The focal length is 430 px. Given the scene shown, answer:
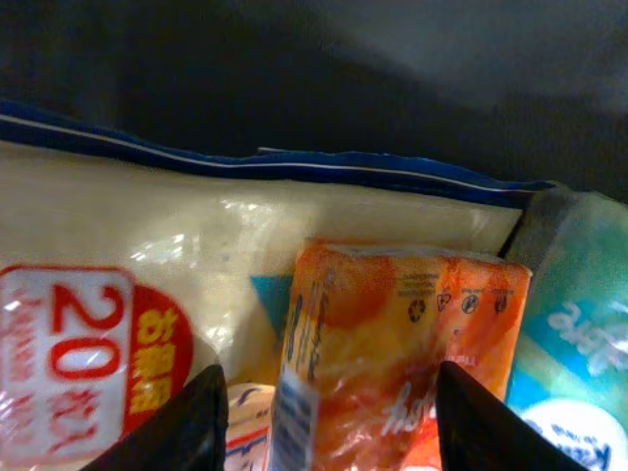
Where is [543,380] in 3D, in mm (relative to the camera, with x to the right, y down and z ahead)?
(58, 36, 103)

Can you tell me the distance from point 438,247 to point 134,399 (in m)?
0.074

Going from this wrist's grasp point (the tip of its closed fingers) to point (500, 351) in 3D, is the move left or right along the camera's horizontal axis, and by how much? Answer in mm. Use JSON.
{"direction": "right", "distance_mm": 40}

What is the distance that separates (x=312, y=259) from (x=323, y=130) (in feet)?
0.129

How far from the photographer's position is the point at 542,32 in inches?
4.05

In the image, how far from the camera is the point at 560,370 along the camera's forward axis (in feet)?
0.337

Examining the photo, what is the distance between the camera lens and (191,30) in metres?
0.099

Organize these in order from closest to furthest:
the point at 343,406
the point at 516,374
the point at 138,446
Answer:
the point at 138,446 → the point at 343,406 → the point at 516,374

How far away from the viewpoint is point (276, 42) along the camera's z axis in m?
0.101

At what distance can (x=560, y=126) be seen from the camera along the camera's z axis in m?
0.112

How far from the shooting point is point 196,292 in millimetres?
86

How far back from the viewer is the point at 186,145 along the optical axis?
0.357 feet

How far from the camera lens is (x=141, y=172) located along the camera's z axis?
0.078 meters

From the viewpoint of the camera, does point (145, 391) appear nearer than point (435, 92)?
Yes

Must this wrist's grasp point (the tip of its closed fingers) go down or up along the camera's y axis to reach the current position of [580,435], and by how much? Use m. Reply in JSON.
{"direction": "down", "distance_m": 0.019}

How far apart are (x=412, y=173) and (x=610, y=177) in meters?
0.065

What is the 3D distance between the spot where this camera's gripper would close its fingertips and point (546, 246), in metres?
0.062

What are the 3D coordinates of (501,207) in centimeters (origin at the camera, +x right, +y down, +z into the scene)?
(5.0, -0.8, 11.1)

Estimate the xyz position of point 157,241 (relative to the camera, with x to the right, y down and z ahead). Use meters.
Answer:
(-0.028, 0.001, 0.078)

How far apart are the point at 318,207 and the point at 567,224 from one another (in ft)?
0.197

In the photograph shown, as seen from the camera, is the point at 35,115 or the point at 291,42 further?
the point at 291,42

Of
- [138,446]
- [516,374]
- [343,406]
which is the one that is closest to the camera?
[138,446]

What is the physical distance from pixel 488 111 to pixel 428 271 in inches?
2.10

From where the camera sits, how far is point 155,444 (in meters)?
0.062

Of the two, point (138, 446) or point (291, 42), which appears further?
point (291, 42)

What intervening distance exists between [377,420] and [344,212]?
0.044m

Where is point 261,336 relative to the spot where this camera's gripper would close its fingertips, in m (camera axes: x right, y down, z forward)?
(-0.016, -0.011, 0.002)
